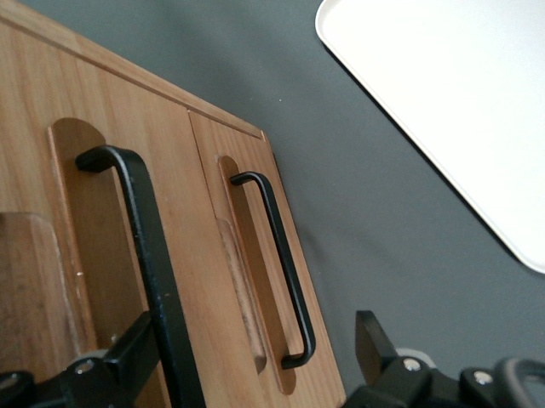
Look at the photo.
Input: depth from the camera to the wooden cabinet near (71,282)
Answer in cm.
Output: 12.9 centimeters
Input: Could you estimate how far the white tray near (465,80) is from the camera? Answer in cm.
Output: 33.0 centimeters
